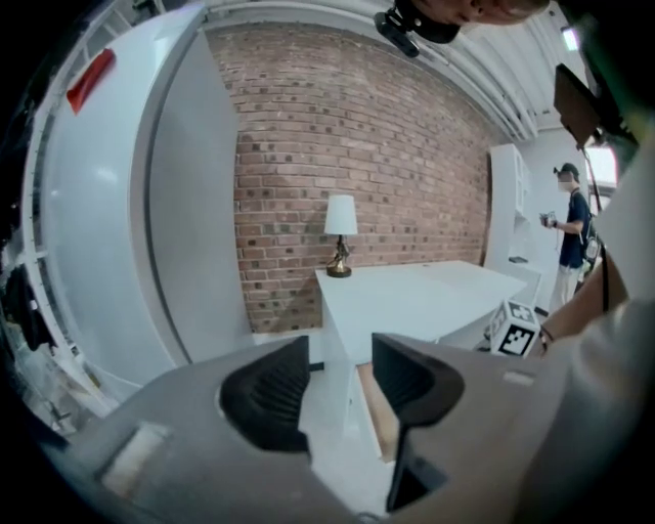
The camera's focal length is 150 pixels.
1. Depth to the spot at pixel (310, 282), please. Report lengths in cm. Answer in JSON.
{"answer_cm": 84.0}
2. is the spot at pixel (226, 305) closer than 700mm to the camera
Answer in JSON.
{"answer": true}
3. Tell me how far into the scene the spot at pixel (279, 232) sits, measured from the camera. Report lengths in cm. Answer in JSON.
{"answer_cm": 73.8}
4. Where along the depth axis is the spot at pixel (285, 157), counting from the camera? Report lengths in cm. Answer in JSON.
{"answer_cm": 65.7}
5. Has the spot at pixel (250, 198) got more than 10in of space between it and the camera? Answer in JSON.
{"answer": true}
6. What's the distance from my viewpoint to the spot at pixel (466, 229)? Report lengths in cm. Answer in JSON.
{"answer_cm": 110.7}
